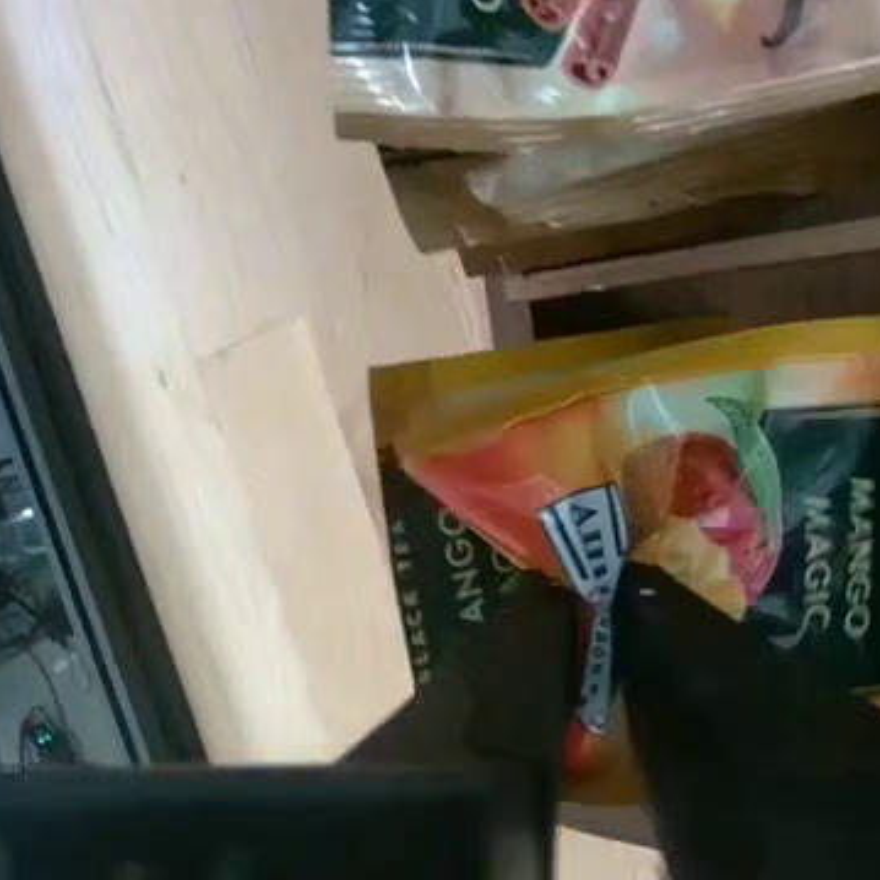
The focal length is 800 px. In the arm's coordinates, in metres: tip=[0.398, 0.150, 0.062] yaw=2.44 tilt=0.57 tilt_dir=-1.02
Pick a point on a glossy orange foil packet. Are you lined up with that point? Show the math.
Glossy orange foil packet: pixel (702, 550)
Going straight down, the gripper lands at: (725, 489)
Error right in the image ≈ 0.016 m (as if seen from straight overhead; perspective puts the point's pixel left of the landing spot)
Error up in the image ≈ 0.007 m (as if seen from straight overhead; perspective puts the point's pixel below the landing spot)
Image right, in the arm's axes = (cos(yaw), sin(yaw)) = (cos(2.44), sin(2.44)) = (-0.764, 0.645)
Image up, in the arm's axes = (-sin(yaw), cos(yaw)) = (-0.645, -0.764)
Move = error right · image right + error up · image up = 0.016 · (-0.764, 0.645) + 0.007 · (-0.645, -0.764) = (-0.017, 0.005) m
New position = tip + move = (0.398, 0.150) + (-0.017, 0.005) = (0.381, 0.155) m
Distance to move = √((-0.017)² + 0.005²) = 0.018 m
Lined up (within 0.02 m)? 0.018 < 0.02, so yes
